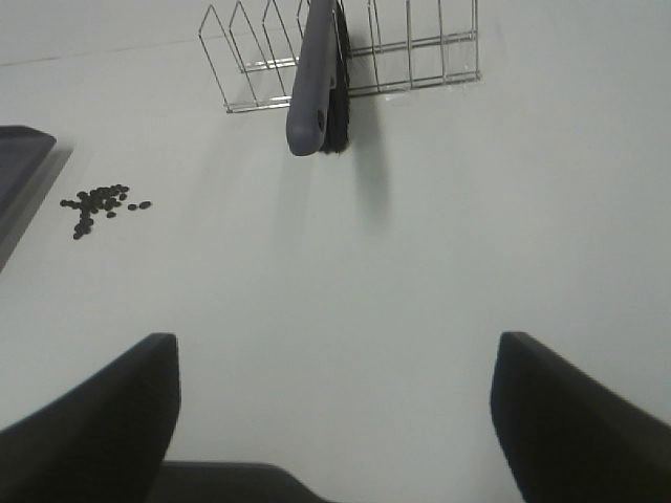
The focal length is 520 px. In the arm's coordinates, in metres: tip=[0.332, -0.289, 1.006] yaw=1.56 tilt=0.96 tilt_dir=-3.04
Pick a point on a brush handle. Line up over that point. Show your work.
Brush handle: at (316, 72)
Where the gripper would land: below the image
Offset right in the image ≈ -0.037 m
Offset up in the image ≈ 0.311 m
Image right, in the arm's axes = (cos(yaw), sin(yaw)) = (cos(1.56), sin(1.56)) = (0.011, 1.000)
Image up, in the arm's axes = (-sin(yaw), cos(yaw)) = (-1.000, 0.011)
Move = offset right × image right + offset up × image up = -0.037 × (0.011, 1.000) + 0.311 × (-1.000, 0.011) = (-0.311, -0.034) m
Goal = tip + move = (0.332, -0.289) + (-0.311, -0.034) = (0.021, -0.323) m
Length of the move = √((-0.311)² + (-0.034)²) = 0.313 m
Lined up before the move (within 0.02 m)? 0.313 ≥ 0.02, so no
